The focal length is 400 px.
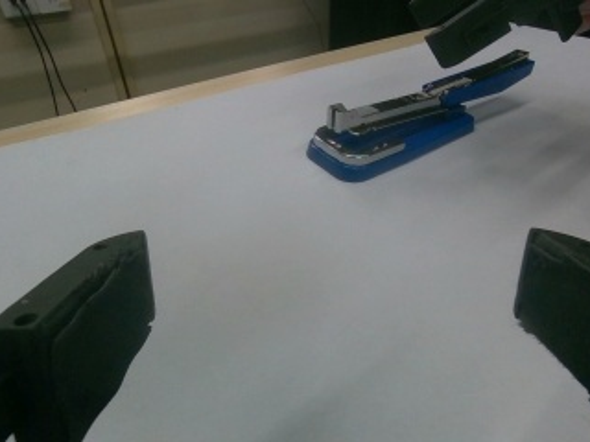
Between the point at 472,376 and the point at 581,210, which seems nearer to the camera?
the point at 472,376

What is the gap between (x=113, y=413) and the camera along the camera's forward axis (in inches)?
5.87

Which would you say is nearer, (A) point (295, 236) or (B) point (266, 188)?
(A) point (295, 236)

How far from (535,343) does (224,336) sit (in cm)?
13.3

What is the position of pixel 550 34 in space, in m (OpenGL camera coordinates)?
(0.333, 0.244, -0.520)

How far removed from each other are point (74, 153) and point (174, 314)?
0.621 feet

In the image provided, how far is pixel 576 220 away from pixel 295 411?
19.5cm

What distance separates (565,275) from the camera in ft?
0.257

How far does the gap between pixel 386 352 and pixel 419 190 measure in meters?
0.124

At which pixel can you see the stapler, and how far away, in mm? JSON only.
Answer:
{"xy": [391, 139], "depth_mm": 278}

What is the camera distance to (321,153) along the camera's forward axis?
276 millimetres

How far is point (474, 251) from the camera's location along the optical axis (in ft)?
0.695

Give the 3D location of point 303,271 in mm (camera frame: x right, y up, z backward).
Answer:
(4, -26, -204)

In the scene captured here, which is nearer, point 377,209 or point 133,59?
point 377,209

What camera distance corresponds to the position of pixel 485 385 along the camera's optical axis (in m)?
0.154

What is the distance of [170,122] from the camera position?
34.2cm

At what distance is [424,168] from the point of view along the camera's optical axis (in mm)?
276

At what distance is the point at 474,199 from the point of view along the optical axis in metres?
0.247
